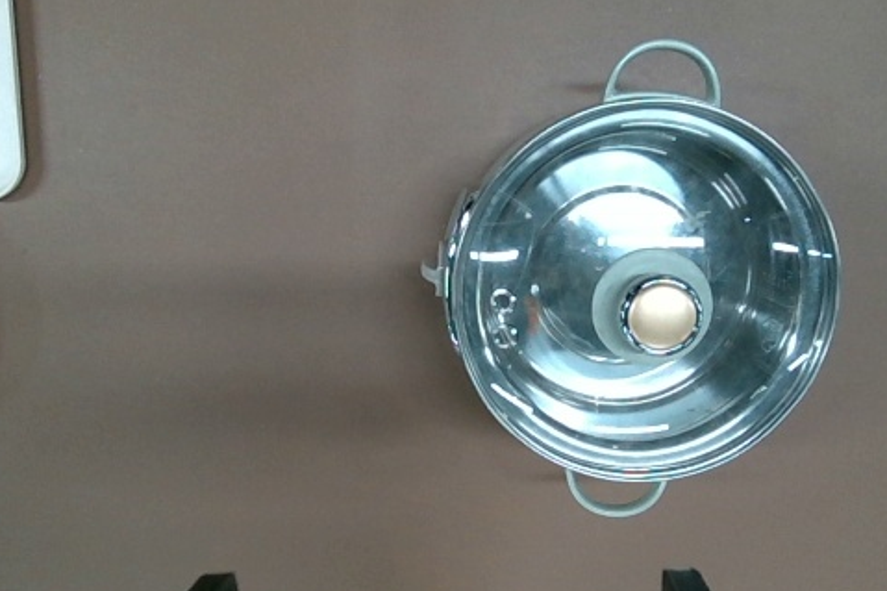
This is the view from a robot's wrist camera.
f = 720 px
1. Does the pot at (x=636, y=276) stretch wider than 40 cm?
no
